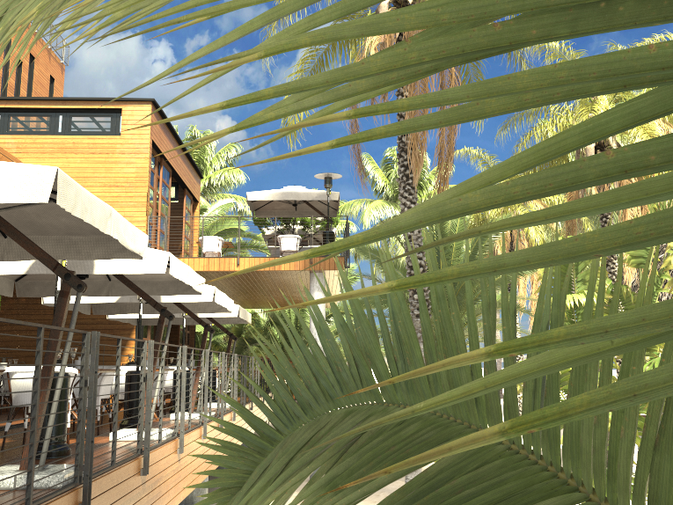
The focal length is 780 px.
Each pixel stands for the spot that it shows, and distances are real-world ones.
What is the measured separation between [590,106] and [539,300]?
1662 cm

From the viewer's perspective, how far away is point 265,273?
1898 centimetres

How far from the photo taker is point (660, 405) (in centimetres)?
80

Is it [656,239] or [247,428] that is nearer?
[656,239]

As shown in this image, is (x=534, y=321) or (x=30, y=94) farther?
(x=30, y=94)

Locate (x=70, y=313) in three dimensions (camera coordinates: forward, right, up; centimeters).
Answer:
(1808, -598, -136)

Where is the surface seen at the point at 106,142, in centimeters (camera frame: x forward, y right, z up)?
(1866, -542, 260)

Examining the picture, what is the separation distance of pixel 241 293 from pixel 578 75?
2400cm

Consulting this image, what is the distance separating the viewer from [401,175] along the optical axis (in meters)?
15.6

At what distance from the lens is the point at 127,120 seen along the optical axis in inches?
739

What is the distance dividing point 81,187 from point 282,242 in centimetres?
1513

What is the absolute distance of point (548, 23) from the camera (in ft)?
0.93

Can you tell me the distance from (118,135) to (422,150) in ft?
26.1

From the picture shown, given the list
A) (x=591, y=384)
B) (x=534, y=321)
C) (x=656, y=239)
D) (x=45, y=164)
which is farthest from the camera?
(x=45, y=164)

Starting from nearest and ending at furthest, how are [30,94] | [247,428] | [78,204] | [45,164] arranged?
[78,204], [247,428], [45,164], [30,94]

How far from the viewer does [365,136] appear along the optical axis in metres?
0.25

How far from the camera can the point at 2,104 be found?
61.5 ft

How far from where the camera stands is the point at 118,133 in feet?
61.9

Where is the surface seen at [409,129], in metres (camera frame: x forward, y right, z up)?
(0.25, 0.02, 0.04)

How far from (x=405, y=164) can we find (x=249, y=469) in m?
14.0

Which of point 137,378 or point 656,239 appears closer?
point 656,239

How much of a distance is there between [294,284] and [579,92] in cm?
2156

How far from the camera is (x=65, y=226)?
6710 mm
